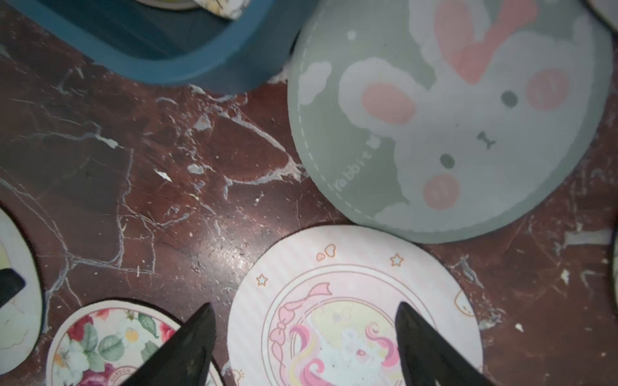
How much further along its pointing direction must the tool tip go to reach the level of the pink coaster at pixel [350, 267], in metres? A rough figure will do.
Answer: 0.05
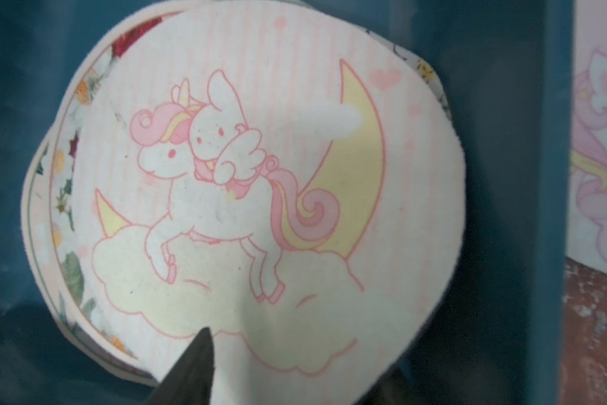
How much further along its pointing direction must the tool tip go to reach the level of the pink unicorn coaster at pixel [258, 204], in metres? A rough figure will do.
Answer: 0.04
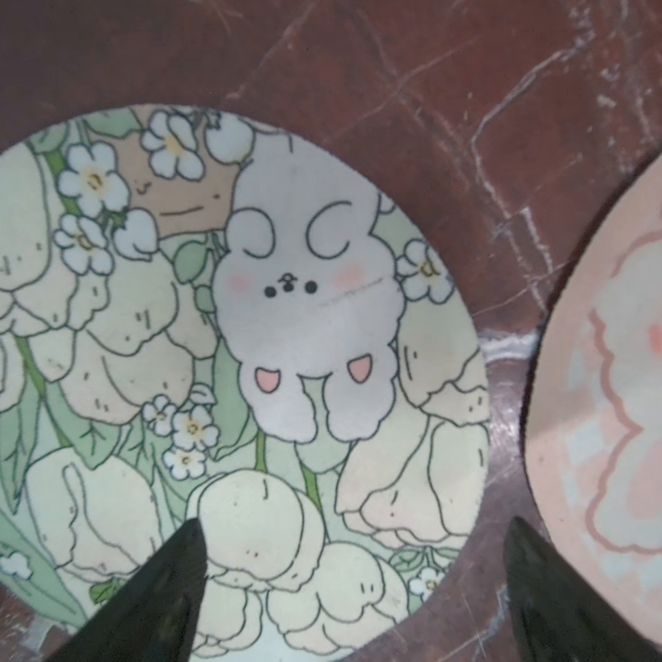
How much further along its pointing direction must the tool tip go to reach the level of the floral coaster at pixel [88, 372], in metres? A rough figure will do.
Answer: 0.03
